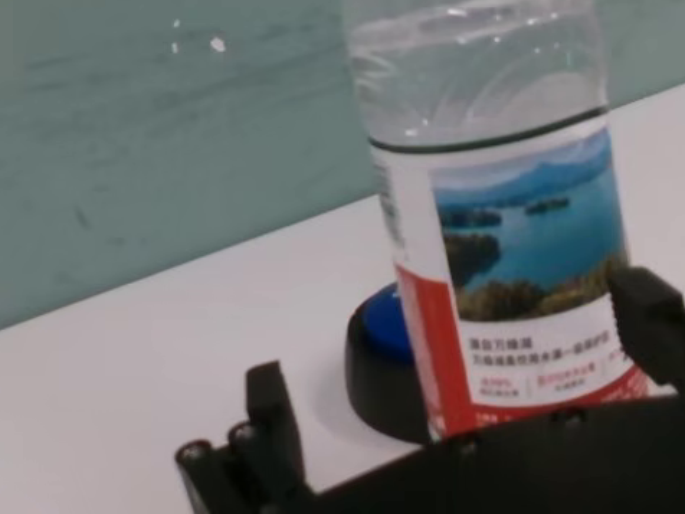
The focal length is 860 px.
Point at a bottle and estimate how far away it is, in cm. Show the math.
Location: (478, 52)
Edges: (369, 137), (605, 90)
Apparent size = √((605 - 369)² + (137 - 90)²) = 241 px
True size ≈ 5.7 cm
Depth = focal length · true size / apparent size = 860 · 5.7 / 241 = 20.3 cm
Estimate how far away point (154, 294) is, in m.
0.497
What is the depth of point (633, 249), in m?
0.416
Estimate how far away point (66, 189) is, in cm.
49.9
